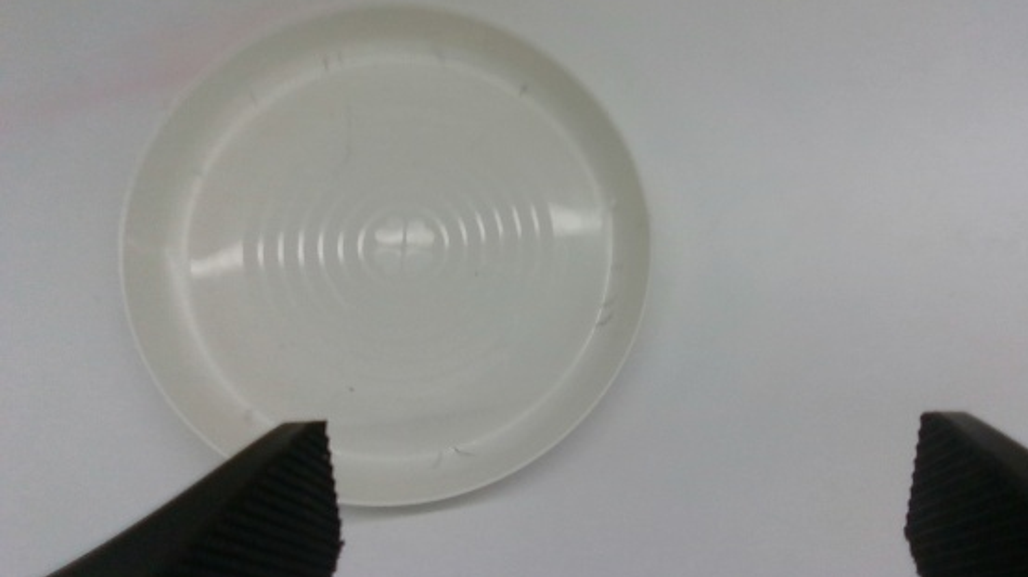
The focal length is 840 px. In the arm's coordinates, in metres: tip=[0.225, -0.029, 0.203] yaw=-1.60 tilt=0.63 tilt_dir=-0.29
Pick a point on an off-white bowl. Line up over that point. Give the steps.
Off-white bowl: at (386, 253)
Spot straight below the gripper: (516, 478)
Offset right in the picture ≈ -0.049 m
Offset up in the picture ≈ 0.080 m
Picture right, in the arm's axes = (cos(yaw), sin(yaw)) = (cos(-1.60), sin(-1.60)) = (-0.029, -1.000)
Picture up, in the arm's axes = (-sin(yaw), cos(yaw)) = (1.000, -0.029)
Move = offset right * picture right + offset up * picture up = -0.049 * (-0.029, -1.000) + 0.080 * (1.000, -0.029) = (0.081, 0.047) m
Goal = tip + move = (0.225, -0.029) + (0.081, 0.047) = (0.306, 0.018) m
Distance to move = sqrt(0.081^2 + 0.047^2) = 0.094 m
Lined up before moving (within 0.02 m)? 0.094 >= 0.02, so no
